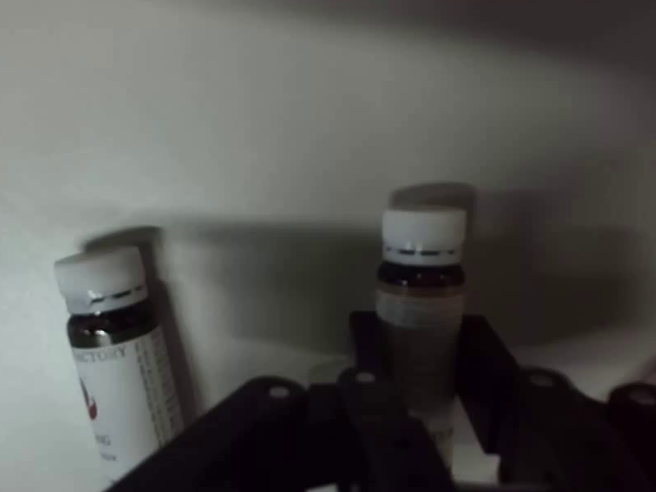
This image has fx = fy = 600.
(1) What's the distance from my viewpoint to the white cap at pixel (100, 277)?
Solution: About 152 millimeters.
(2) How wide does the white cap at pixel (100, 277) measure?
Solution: About 21 millimeters.
